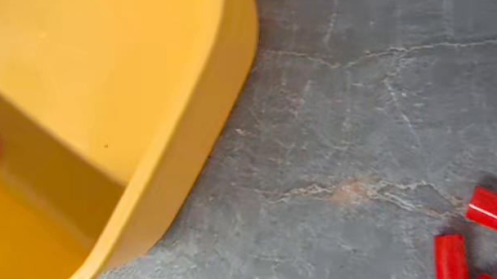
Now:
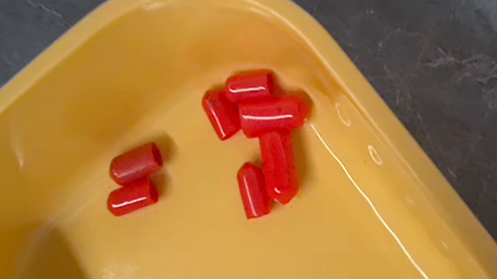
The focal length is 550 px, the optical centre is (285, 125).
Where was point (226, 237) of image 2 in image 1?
out of view
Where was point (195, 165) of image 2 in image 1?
out of view
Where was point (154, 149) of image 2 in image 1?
out of view
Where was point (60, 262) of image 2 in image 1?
out of view
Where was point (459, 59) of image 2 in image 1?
out of view
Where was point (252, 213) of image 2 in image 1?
out of view
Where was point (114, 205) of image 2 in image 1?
out of view
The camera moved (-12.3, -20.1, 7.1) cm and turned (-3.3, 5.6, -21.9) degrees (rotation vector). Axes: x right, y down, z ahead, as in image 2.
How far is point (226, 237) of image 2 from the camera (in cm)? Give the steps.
Same point in image 1: out of view, so can't triangulate
Depth by eye ≈ 20.1 cm
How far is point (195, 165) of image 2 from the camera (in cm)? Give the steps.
Same point in image 1: out of view, so can't triangulate
Depth by eye ≈ 20.7 cm
